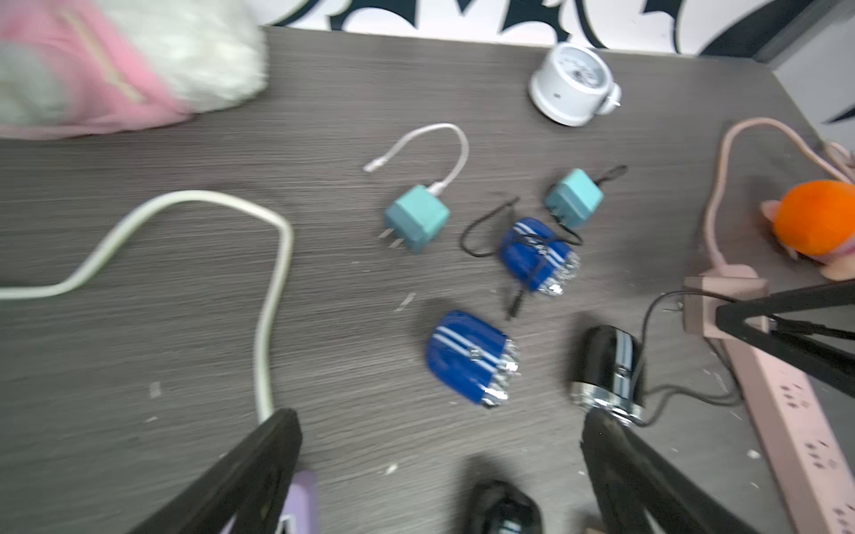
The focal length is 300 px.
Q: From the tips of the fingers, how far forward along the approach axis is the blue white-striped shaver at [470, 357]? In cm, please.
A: Ignoring sideways offset, the blue white-striped shaver at [470, 357] is ahead of the fingertips along the approach axis by 10.6 centimetres.
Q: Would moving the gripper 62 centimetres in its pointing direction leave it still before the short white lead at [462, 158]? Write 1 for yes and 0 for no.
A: 0
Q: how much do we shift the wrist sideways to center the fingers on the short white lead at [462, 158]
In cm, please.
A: To line the gripper up with the short white lead at [462, 158], it needs to move 3.1 centimetres to the right.
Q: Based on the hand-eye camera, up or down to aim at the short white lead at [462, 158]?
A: In the gripper's camera frame, the direction toward the short white lead at [462, 158] is up.
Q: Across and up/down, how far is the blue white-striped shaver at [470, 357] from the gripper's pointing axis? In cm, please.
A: The alignment correction needed for the blue white-striped shaver at [470, 357] in the gripper frame is 2.7 centimetres to the right and 7.6 centimetres down.
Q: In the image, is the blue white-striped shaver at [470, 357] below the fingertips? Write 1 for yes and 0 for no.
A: 0.
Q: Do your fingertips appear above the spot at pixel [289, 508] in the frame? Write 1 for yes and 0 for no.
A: 1.
